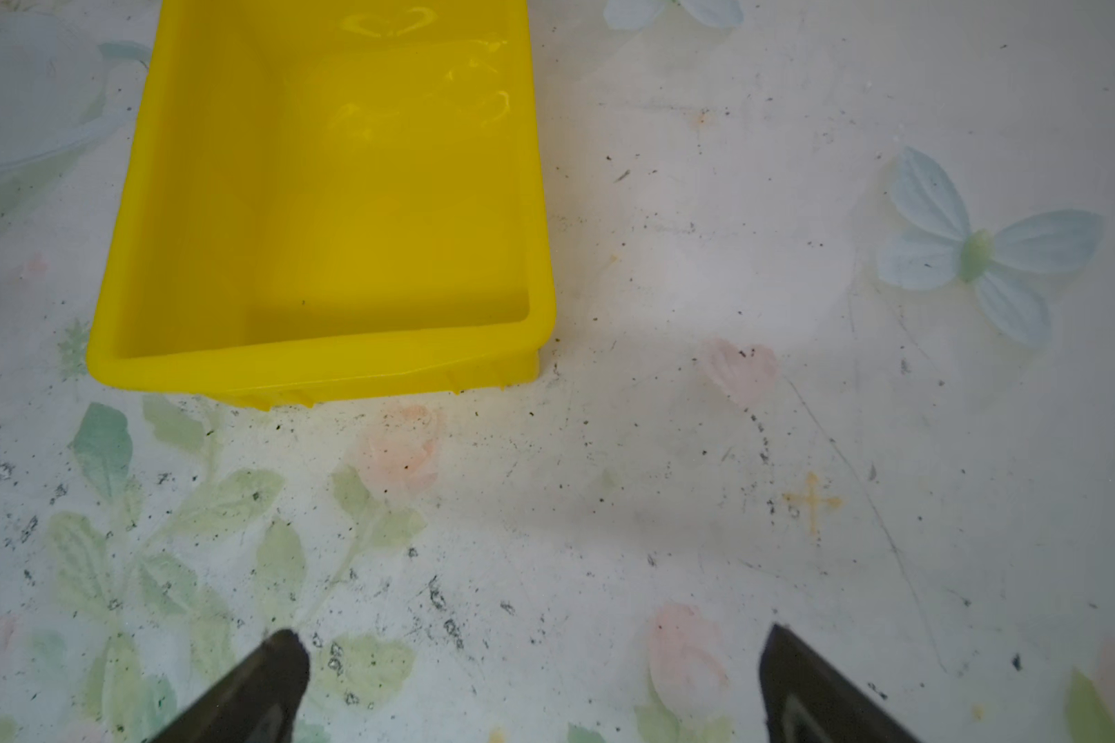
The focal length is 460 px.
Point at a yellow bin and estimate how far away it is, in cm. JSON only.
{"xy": [328, 251], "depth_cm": 26.4}
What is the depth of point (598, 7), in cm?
30.4
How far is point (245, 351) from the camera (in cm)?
17.2
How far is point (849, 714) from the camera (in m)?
0.066
